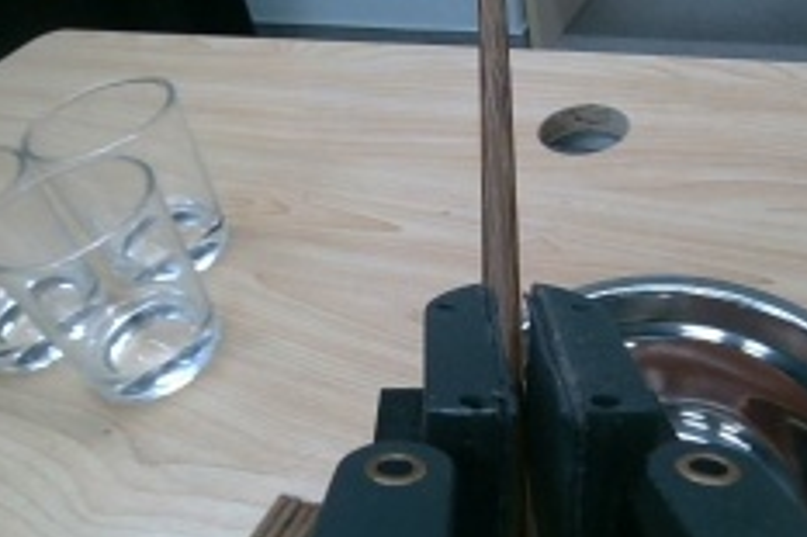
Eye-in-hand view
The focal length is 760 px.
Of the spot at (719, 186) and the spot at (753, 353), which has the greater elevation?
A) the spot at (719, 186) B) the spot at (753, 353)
B) the spot at (753, 353)

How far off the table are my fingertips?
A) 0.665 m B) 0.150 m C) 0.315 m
B) 0.150 m

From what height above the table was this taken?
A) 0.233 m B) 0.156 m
A) 0.233 m

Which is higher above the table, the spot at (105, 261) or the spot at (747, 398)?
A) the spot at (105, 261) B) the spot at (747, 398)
A) the spot at (105, 261)

